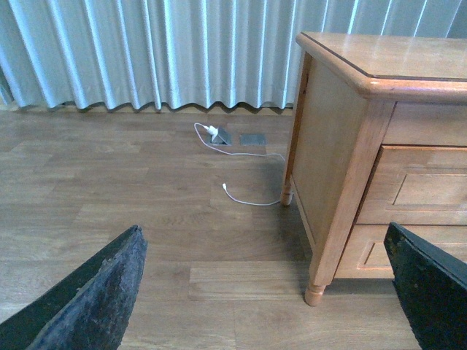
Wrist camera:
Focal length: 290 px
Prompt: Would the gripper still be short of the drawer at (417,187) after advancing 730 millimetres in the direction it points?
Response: No.

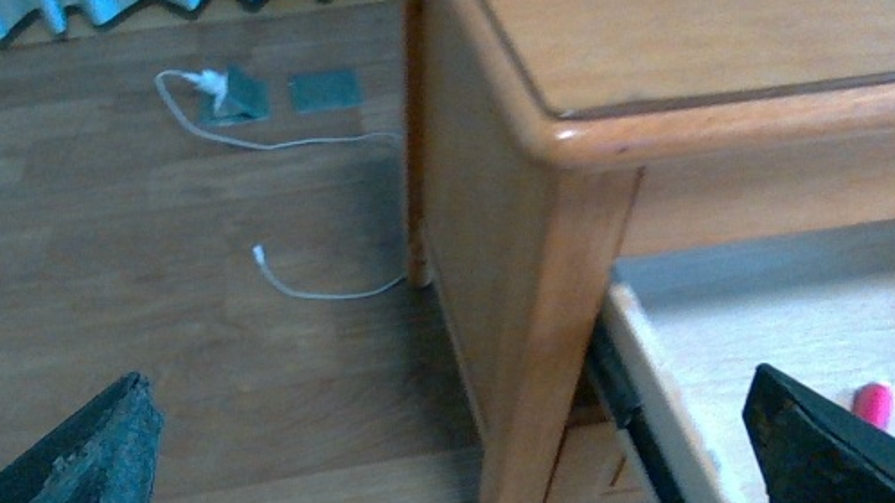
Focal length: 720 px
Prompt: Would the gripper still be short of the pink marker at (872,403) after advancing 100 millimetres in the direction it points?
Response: Yes.

